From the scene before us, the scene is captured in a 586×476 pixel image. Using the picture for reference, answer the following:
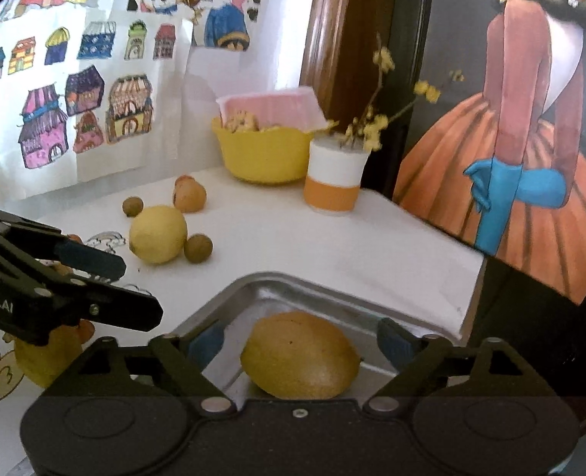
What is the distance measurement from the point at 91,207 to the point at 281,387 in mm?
376

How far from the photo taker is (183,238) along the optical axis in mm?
255

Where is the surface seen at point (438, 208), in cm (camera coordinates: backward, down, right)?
(-62.5, -7.6, 34.9)

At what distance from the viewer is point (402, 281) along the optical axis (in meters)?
0.28

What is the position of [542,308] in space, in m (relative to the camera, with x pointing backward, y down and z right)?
(-0.489, 0.163, 0.616)

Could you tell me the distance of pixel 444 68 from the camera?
49.5 centimetres

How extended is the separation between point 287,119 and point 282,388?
1.309 ft

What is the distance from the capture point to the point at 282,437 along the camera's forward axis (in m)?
0.04

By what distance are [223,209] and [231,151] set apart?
0.10m

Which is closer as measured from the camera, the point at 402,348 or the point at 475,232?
the point at 402,348

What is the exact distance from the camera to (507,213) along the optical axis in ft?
1.67

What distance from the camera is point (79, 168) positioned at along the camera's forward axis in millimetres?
314

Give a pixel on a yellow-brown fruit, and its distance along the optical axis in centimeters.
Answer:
(300, 355), 13.7 centimeters

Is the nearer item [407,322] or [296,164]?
[407,322]

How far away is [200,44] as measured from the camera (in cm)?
38.3

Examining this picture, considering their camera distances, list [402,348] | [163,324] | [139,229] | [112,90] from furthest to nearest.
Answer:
1. [112,90]
2. [139,229]
3. [163,324]
4. [402,348]

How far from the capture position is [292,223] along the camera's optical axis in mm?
361

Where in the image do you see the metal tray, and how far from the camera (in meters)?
(281,285), 0.242 meters

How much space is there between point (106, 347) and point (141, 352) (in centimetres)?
1.3
